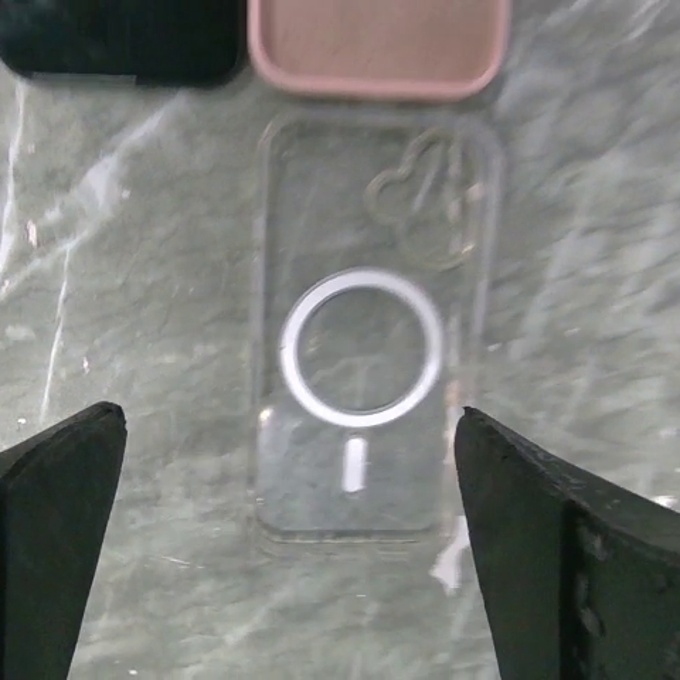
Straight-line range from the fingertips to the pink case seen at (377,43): 12 cm.
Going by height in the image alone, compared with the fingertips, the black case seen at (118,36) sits higher.
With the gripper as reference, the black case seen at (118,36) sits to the left.
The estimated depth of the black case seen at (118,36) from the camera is 17 cm.
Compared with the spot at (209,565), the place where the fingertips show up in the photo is higher.
